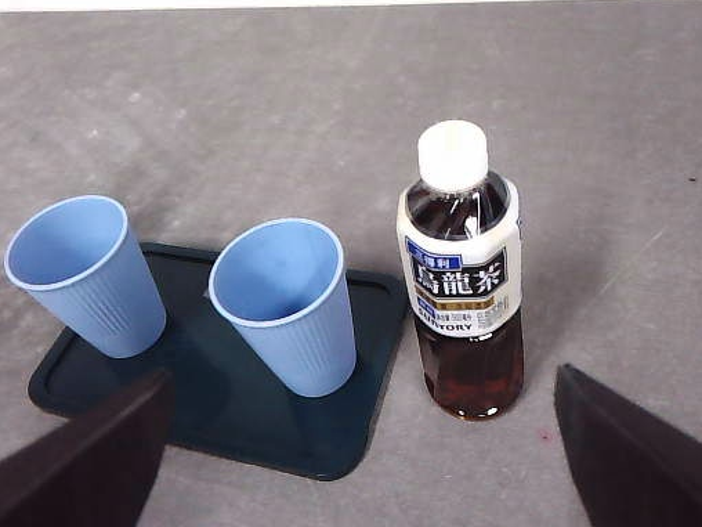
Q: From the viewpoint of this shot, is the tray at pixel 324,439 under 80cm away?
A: yes
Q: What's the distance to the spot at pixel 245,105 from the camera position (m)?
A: approx. 0.67m
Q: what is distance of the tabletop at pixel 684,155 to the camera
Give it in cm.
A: approx. 51cm
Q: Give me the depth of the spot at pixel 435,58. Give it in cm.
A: approx. 66cm
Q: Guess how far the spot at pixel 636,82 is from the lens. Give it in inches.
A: approx. 23in
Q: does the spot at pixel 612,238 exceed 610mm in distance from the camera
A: no
